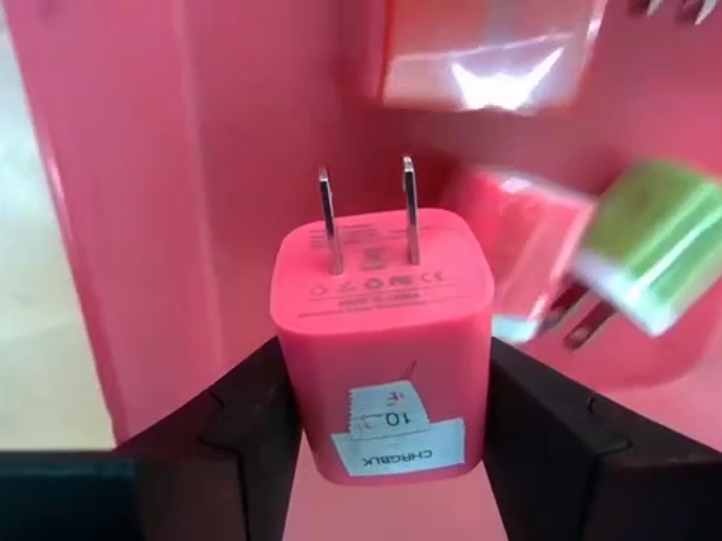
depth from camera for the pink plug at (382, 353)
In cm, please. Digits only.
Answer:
7.5
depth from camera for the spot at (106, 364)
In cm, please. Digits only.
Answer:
12.8
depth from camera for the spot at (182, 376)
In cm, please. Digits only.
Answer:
13.4
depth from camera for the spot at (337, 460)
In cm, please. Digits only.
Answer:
8.6
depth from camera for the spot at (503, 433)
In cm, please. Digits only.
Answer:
8.5
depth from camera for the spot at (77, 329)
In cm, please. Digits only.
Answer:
12.2
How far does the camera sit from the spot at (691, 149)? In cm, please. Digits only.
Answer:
13.5
